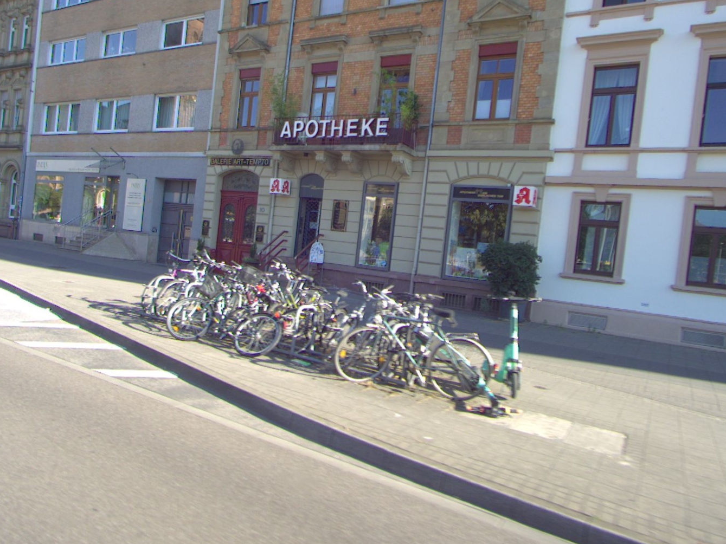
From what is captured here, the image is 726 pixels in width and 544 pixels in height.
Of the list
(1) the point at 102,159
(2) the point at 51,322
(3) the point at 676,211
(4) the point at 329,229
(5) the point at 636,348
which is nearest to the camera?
(2) the point at 51,322

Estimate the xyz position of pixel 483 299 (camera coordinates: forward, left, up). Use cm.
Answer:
(1492, -331, -73)

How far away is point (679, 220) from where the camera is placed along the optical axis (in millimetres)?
13391

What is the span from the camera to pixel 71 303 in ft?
29.9

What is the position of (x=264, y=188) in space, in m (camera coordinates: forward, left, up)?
(19.46, 3.63, 2.93)

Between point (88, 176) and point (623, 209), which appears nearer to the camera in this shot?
point (623, 209)

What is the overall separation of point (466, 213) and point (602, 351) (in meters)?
7.34

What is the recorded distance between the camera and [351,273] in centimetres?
1775

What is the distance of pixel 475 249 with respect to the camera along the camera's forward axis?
1646cm

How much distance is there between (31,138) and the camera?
27417mm

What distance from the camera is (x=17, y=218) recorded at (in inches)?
1092

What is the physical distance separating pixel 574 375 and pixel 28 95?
100ft

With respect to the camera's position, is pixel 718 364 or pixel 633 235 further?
pixel 633 235

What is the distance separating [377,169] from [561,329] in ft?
24.1

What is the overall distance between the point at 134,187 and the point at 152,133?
2472 mm

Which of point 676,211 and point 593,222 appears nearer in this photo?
point 676,211

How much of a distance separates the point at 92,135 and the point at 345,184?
14.5 m

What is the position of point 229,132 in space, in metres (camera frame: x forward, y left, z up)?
(20.26, 5.12, 5.16)

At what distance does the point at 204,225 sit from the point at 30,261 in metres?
6.06

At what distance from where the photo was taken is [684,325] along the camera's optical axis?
13188 millimetres

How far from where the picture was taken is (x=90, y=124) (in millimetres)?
25010

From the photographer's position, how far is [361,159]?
17448 millimetres

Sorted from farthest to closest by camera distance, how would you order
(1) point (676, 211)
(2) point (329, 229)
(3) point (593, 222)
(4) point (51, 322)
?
(2) point (329, 229) > (3) point (593, 222) > (1) point (676, 211) > (4) point (51, 322)
